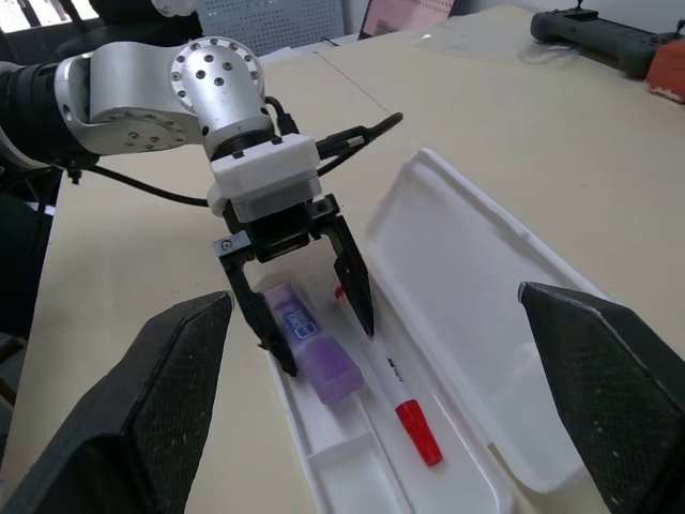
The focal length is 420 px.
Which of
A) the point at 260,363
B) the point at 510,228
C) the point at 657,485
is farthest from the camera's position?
the point at 260,363

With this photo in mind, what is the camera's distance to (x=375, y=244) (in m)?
0.33

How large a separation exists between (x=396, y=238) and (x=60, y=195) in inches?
15.74

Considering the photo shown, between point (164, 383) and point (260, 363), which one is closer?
point (164, 383)

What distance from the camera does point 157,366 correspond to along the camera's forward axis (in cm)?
6.5

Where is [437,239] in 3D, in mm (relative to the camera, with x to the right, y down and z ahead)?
(64, -11, 268)

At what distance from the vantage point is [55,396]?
0.952 feet

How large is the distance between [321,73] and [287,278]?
0.44 metres

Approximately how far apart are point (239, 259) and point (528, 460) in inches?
7.51

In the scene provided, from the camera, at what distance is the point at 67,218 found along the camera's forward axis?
0.44 m

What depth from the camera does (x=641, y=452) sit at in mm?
63

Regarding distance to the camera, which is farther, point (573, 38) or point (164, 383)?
point (573, 38)

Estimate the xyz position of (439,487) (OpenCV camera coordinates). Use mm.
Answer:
(52, 118, 214)

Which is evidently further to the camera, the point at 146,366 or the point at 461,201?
the point at 461,201

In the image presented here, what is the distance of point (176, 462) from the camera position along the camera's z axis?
67 mm

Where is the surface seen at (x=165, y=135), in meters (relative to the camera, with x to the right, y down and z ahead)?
(-0.112, -0.079, 0.274)

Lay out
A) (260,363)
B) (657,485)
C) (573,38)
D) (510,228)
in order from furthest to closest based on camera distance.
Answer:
(573,38), (260,363), (510,228), (657,485)

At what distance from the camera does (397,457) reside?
22.6cm

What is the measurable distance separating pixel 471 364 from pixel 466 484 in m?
0.06

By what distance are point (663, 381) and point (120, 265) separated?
400mm

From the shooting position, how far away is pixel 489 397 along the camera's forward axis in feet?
0.76

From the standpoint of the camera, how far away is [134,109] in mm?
247

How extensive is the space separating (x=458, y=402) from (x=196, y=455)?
19.8 centimetres
